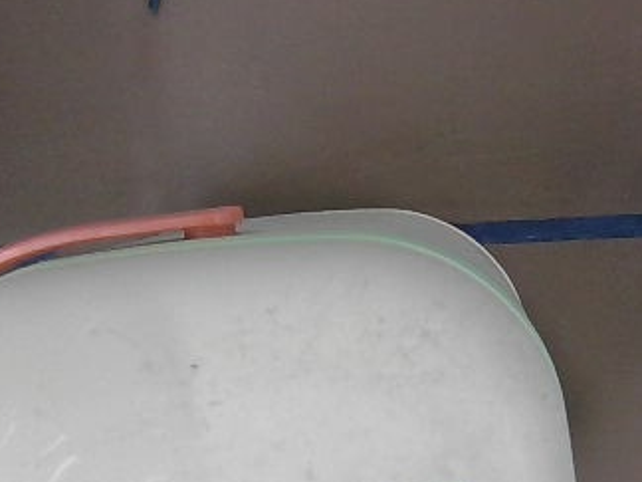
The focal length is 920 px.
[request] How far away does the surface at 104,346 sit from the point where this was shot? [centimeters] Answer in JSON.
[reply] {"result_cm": 23.1}
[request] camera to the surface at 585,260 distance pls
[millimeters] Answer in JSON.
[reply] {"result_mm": 387}
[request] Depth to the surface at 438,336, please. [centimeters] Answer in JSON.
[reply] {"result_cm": 22.0}
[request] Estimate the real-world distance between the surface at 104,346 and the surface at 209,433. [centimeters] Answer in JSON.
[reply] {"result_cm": 3.3}
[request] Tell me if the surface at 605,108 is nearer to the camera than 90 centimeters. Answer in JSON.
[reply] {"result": true}
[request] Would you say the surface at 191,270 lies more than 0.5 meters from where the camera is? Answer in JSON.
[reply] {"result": false}
